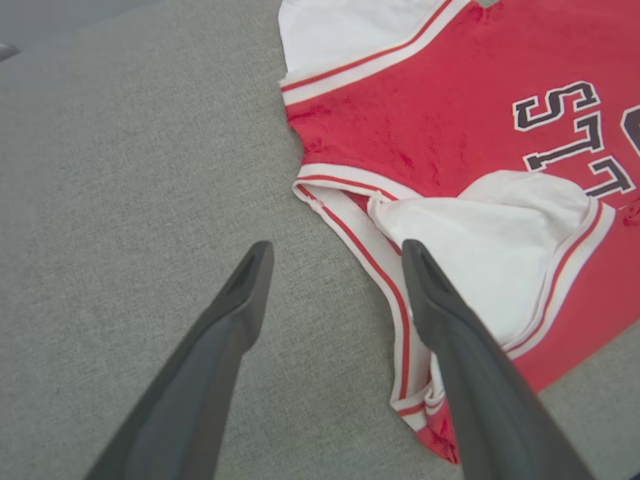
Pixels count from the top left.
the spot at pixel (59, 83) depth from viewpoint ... 25.9 cm
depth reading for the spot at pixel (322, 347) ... 18.7 cm
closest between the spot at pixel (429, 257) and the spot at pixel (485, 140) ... The spot at pixel (429, 257)
